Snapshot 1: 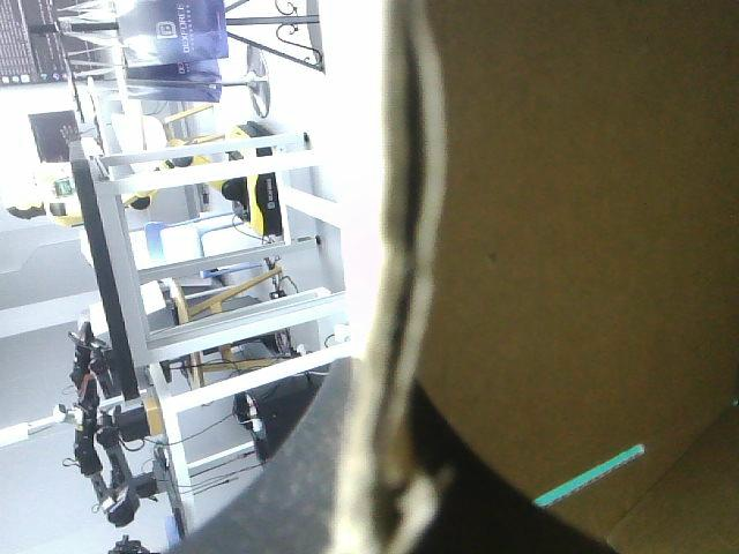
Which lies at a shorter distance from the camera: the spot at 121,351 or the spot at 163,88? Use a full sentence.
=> Weighing the spot at 121,351 against the spot at 163,88 for camera distance, the nearer is the spot at 121,351.
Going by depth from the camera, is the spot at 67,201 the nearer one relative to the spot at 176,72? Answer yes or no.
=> no
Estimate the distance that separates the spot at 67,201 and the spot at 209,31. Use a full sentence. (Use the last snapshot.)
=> The spot at 67,201 and the spot at 209,31 are 1.54 meters apart.
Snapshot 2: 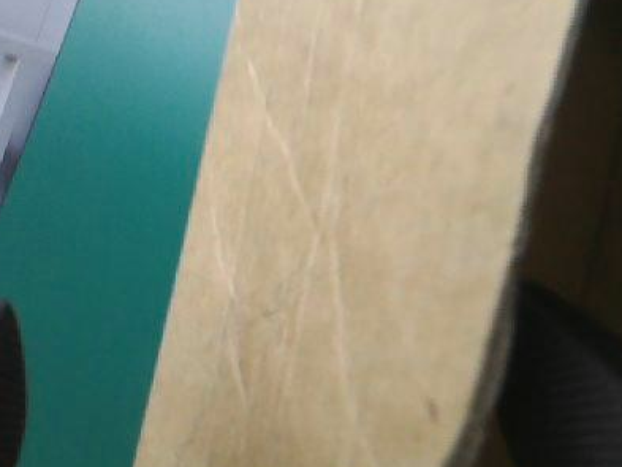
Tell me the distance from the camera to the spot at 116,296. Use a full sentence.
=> The depth of the spot at 116,296 is 0.46 meters.
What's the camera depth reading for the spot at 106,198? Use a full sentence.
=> From the lens, the spot at 106,198 is about 0.49 meters away.
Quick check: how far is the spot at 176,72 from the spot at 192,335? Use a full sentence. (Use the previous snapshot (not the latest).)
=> The distance of the spot at 176,72 from the spot at 192,335 is about 1.32 meters.
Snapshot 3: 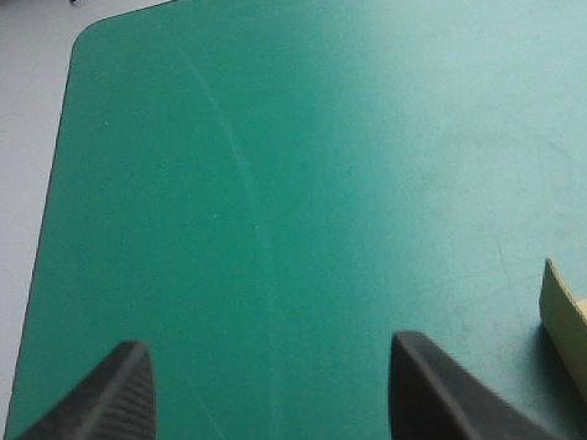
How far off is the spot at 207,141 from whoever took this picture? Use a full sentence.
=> Along the camera's viewing axis, the spot at 207,141 is 0.52 meters out.
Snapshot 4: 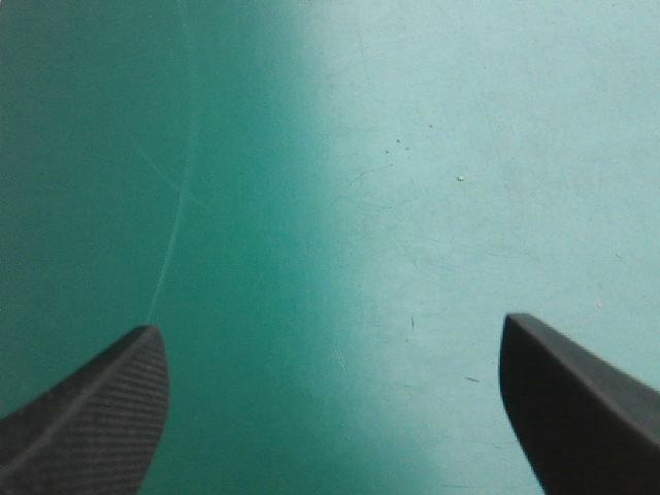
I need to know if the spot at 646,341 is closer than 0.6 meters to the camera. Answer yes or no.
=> yes
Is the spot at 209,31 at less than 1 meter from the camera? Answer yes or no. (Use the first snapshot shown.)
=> no
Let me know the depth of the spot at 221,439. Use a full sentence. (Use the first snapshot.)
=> The distance from the camera to the spot at 221,439 comes out to 2.90 meters.
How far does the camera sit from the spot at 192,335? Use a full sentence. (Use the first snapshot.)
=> The distance from the camera to the spot at 192,335 comes out to 2.40 meters.
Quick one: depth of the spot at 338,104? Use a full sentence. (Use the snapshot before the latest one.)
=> The depth at the spot at 338,104 is 0.51 meters.
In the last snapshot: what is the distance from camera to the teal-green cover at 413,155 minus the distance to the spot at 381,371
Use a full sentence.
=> The depth of the teal-green cover at 413,155 minus the depth of the spot at 381,371 comes out to 0.07 meters.
